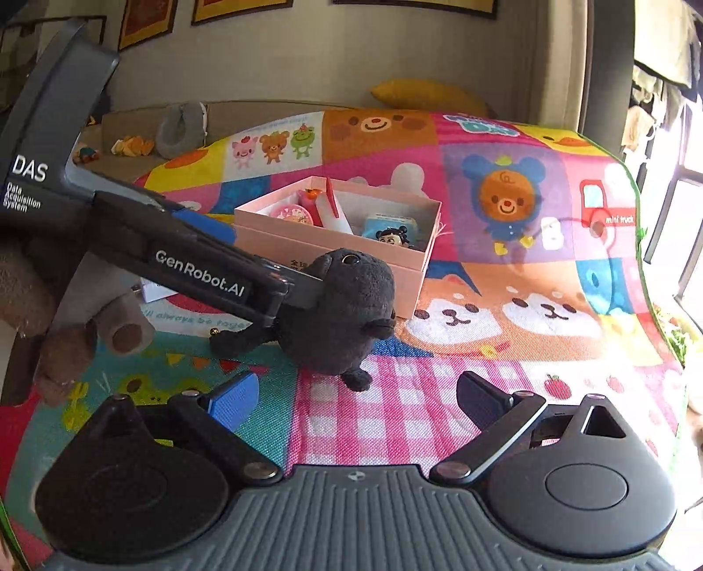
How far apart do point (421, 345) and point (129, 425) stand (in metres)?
0.241

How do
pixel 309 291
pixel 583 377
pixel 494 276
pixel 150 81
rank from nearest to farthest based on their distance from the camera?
pixel 309 291, pixel 583 377, pixel 494 276, pixel 150 81

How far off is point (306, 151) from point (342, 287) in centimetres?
44.2

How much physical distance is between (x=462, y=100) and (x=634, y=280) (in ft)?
2.628

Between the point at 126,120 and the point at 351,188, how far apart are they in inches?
74.67

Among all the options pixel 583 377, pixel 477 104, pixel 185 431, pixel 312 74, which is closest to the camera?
pixel 185 431

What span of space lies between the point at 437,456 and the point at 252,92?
1657mm

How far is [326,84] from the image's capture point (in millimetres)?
1207

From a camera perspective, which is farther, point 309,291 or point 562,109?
point 562,109

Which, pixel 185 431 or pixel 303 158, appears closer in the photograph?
pixel 185 431

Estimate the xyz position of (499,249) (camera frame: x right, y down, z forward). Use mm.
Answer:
(212, -69, 450)

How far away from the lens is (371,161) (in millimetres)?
492

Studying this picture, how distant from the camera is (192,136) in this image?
4.015 ft

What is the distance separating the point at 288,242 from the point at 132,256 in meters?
0.211

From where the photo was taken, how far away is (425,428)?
0.657 ft

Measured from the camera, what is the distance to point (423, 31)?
993mm

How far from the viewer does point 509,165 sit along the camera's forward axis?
0.427m

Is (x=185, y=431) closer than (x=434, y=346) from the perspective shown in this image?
Yes

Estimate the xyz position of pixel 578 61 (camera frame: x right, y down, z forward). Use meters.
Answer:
(0.481, -0.507, 0.443)

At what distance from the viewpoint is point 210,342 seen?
0.236m

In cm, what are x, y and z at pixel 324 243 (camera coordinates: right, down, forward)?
(-2.8, -4.7, 29.5)

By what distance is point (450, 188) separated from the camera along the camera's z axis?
0.456 meters

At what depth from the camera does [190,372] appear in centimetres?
21.2
